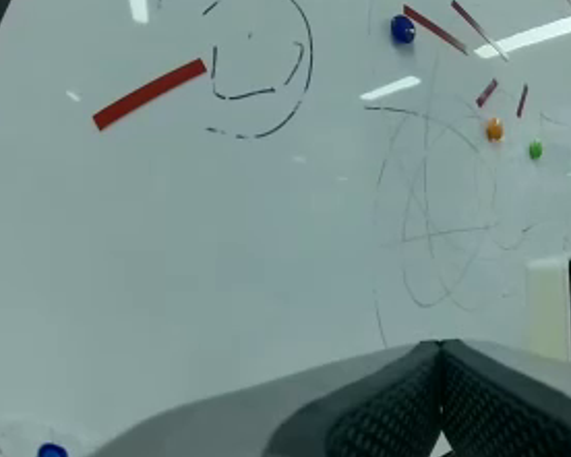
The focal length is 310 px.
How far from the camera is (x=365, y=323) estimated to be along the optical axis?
0.283m

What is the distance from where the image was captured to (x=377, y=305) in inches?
11.27

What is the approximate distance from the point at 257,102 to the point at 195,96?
4.4 cm

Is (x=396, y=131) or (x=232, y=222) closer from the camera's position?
(x=232, y=222)

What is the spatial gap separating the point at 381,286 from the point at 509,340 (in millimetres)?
273

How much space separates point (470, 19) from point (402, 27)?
0.136 meters

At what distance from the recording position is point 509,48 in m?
0.317

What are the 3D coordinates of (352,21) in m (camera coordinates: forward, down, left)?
(0.245, -0.184, -0.046)

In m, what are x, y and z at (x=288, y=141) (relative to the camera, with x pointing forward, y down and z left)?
(0.244, -0.066, 0.000)

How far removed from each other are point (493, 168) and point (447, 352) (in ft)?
1.086

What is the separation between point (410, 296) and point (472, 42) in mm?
318

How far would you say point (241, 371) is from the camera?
25.1 centimetres

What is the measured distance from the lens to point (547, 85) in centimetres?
35.9

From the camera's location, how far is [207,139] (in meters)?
0.227

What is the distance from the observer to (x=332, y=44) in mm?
243

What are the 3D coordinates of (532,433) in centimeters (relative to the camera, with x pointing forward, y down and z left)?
(5.0, 5.1, -5.0)

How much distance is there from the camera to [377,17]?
0.251 m

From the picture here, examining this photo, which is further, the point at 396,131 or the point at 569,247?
the point at 569,247

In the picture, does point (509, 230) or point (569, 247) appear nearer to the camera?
point (509, 230)

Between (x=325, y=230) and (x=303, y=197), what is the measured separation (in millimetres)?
34

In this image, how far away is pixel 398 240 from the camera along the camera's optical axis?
28.7 centimetres

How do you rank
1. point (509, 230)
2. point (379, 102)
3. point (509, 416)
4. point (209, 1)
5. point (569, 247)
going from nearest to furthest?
point (509, 416) < point (209, 1) < point (379, 102) < point (509, 230) < point (569, 247)

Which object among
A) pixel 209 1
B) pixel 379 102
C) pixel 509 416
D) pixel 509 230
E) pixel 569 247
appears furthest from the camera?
pixel 569 247
